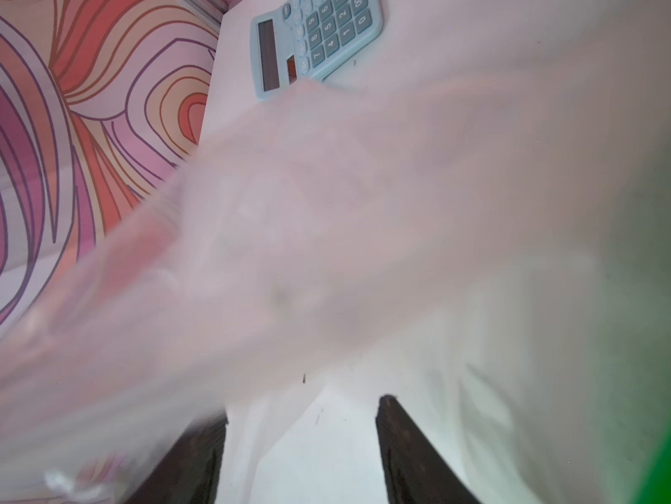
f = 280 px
**Less than 0.13 m between the lens and the surface at column 540, row 78? Yes or no?**
no

**Give me the depth of the surface at column 590, row 179. Give it in m.**
0.175 m

**From where the camera sits, does the surface at column 369, row 433 lie nearer than the surface at column 27, row 219? Yes or no?**
yes

**checking depth order, the surface at column 411, row 390 or the surface at column 49, row 298 nearer the camera?**
the surface at column 411, row 390

**How much distance separates the camera from the surface at column 377, row 372? Give it in m.**
0.235 m

